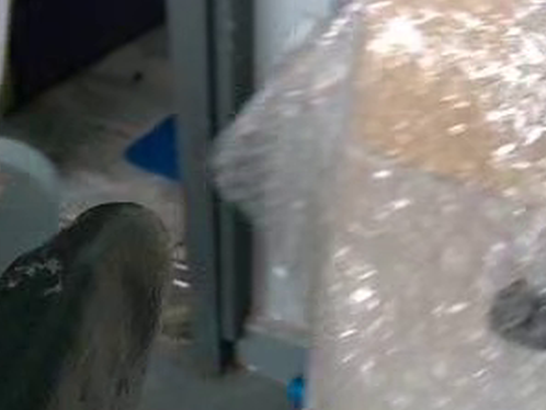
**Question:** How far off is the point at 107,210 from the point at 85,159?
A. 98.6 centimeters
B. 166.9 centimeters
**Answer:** A

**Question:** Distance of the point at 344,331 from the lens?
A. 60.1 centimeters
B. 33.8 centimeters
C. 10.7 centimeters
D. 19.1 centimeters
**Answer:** D

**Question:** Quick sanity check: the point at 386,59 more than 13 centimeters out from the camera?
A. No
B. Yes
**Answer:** B

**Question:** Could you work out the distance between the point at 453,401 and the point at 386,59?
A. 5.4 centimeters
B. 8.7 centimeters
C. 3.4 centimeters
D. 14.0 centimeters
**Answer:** B

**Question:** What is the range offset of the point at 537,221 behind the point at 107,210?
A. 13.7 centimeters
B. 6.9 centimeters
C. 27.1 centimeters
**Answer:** B

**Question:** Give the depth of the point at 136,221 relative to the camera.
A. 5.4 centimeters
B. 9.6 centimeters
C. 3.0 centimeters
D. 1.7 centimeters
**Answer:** B

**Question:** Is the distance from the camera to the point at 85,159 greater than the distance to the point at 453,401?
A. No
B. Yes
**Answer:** B

